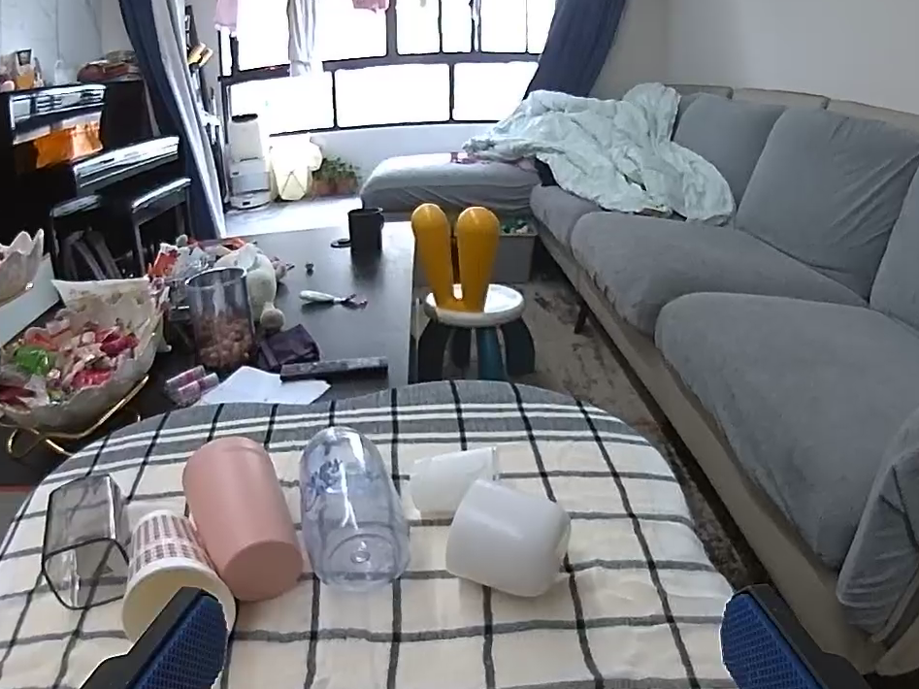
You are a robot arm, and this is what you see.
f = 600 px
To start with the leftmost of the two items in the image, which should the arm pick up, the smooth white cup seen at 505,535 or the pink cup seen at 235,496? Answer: the pink cup
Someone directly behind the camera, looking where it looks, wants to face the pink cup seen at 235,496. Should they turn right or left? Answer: left
